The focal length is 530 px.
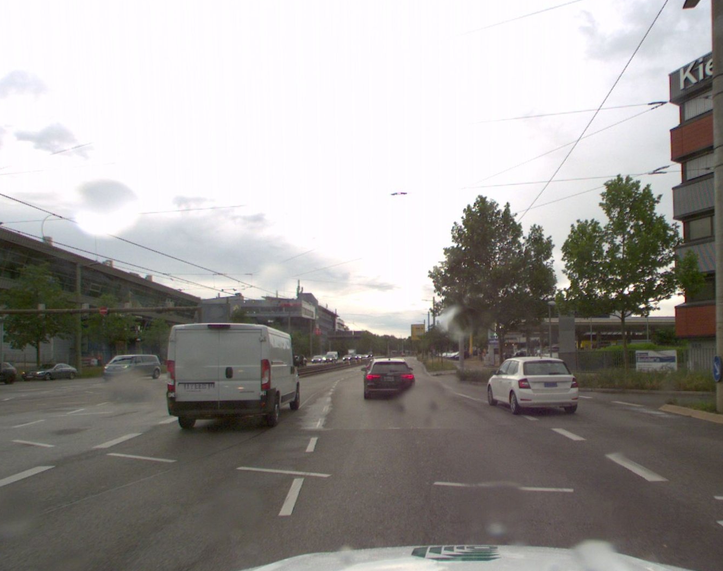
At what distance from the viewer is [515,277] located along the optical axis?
27.4 meters

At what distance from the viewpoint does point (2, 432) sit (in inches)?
491

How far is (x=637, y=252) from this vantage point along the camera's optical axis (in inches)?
744

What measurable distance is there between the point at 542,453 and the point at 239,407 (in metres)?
6.08

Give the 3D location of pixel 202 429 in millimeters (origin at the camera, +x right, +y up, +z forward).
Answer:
(-3274, -3067, 11690)

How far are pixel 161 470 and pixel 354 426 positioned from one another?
4768 mm

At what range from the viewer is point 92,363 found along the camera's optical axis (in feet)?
230

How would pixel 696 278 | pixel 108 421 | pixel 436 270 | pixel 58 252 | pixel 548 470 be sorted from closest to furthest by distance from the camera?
1. pixel 548 470
2. pixel 108 421
3. pixel 696 278
4. pixel 436 270
5. pixel 58 252

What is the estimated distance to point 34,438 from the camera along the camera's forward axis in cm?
1121

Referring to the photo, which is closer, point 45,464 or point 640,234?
point 45,464

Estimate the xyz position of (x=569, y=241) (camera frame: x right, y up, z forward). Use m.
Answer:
(8.70, 1.85, 21.12)

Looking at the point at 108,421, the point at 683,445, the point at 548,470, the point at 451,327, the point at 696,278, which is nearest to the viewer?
the point at 548,470

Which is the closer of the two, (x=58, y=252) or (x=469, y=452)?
(x=469, y=452)

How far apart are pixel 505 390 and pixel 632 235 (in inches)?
415

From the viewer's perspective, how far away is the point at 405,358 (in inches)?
678

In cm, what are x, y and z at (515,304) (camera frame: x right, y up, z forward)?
(907, -104, 2957)

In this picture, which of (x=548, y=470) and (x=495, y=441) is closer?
(x=548, y=470)

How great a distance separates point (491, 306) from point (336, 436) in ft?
63.4

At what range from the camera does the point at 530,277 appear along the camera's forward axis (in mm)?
31678

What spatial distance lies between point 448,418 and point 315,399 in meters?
7.38

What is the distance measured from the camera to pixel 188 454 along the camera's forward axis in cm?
885

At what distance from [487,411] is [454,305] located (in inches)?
746

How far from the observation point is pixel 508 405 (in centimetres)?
1483
